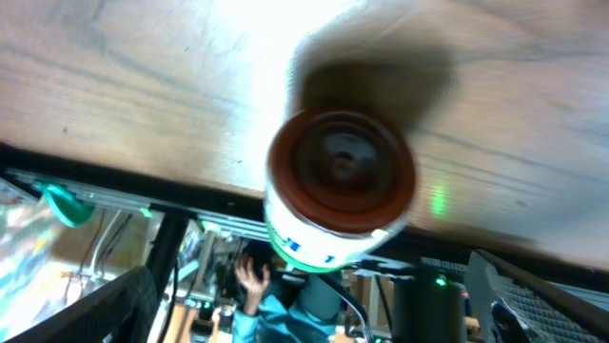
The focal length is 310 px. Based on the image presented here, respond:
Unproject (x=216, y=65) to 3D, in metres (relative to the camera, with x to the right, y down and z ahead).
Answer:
(-0.039, -0.049, 0.142)

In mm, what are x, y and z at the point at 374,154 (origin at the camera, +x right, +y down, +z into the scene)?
(30, -6, 130)

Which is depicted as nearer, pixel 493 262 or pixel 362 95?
pixel 493 262

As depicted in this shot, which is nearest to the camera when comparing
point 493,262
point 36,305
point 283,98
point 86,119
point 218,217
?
point 493,262

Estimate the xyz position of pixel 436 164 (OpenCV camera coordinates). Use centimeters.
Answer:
(7.9, -0.3, 18.0)

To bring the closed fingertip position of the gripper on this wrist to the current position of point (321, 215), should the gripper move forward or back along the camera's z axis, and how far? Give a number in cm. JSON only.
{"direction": "forward", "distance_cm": 2.2}

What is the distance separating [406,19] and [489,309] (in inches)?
3.67

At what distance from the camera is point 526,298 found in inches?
2.65

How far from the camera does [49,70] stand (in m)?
0.168

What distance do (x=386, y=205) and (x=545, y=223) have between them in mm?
176

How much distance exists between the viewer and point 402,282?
28.8 centimetres

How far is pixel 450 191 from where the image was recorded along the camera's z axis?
8.01 inches

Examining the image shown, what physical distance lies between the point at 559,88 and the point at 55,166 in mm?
365

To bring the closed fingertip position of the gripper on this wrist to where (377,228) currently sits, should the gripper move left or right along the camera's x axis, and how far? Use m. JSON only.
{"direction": "right", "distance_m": 0.029}

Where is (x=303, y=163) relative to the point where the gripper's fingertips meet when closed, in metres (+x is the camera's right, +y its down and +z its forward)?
(0.001, -0.038, 0.031)

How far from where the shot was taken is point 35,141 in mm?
253

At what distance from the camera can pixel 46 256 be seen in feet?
3.999

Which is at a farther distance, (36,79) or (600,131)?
(36,79)

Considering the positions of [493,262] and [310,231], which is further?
[310,231]

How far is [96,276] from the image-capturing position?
122.2 centimetres

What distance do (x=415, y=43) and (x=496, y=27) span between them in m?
0.026

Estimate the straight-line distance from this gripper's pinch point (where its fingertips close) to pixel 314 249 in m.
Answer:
0.035

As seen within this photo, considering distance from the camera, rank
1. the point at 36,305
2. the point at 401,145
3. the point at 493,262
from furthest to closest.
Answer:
the point at 36,305, the point at 401,145, the point at 493,262

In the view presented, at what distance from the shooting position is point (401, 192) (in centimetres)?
12.0

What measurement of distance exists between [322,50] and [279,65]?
0.021 meters

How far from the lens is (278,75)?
0.464 ft

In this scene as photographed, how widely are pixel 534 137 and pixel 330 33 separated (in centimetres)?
11.0
